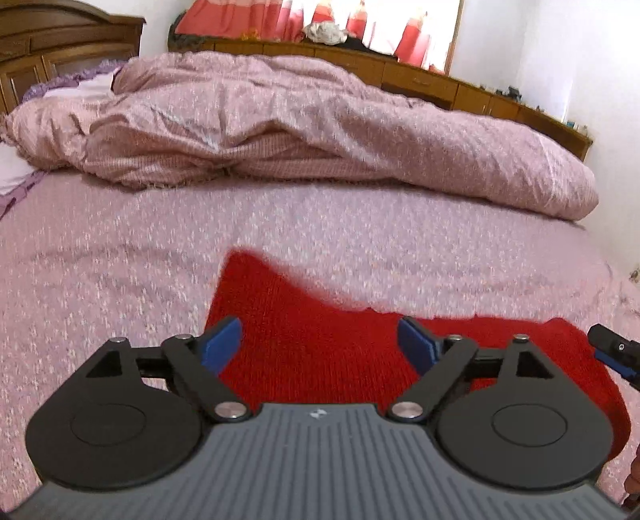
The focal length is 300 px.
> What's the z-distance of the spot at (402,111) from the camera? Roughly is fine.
Around 54 cm
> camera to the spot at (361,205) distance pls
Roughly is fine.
Around 51 cm
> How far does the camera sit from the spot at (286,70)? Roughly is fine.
Around 87 cm
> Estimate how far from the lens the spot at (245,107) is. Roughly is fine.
Around 51 cm
